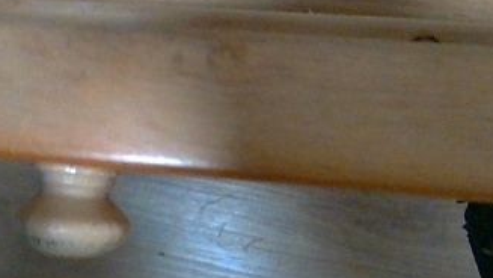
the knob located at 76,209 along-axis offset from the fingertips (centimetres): 0.9
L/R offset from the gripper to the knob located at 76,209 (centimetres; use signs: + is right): -2.5
